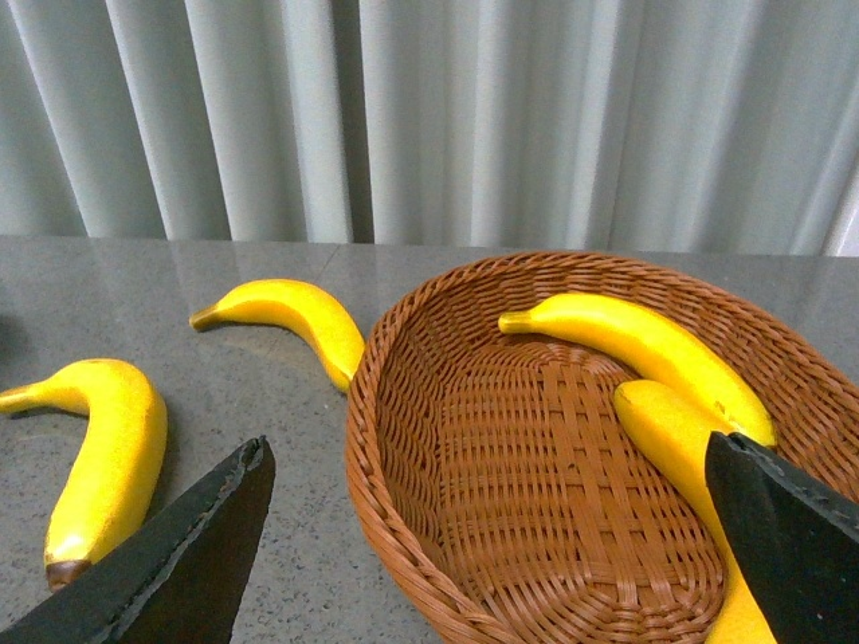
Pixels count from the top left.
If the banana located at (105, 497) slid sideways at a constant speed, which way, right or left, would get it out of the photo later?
Right.
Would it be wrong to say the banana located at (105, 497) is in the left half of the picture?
No.
